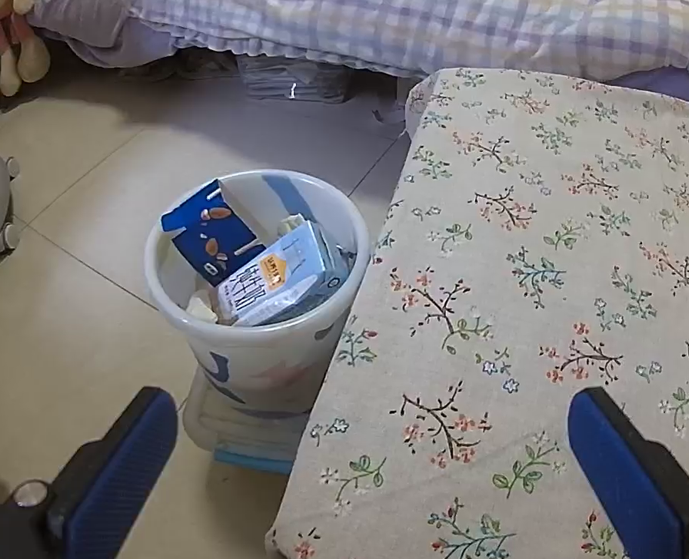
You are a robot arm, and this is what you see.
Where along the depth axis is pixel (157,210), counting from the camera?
862mm

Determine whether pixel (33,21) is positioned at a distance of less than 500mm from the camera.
no

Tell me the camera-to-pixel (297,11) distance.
708mm

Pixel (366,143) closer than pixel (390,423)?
no

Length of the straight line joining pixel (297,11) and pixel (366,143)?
348mm

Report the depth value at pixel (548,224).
363mm

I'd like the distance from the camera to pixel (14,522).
59mm

